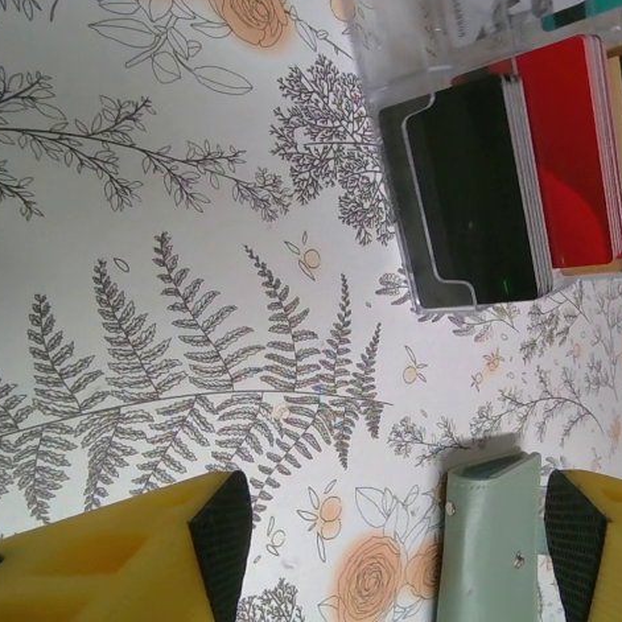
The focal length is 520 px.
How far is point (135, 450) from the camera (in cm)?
15.4
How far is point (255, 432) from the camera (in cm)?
18.2
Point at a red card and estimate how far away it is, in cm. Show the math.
Location: (569, 153)
Edge pixels: (557, 43), (599, 265)
Size in the image = sqrt((599 - 557)^2 + (265 - 43)^2) = 226 px
Actual size: about 8.4 cm
Distance from the camera = focal length * actual size / size in the image = 520 * 8.4 / 226 = 19.3 cm
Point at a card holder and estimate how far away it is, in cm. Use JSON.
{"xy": [493, 543], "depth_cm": 24.9}
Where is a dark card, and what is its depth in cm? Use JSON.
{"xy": [470, 193], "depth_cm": 20.5}
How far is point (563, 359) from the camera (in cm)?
33.3
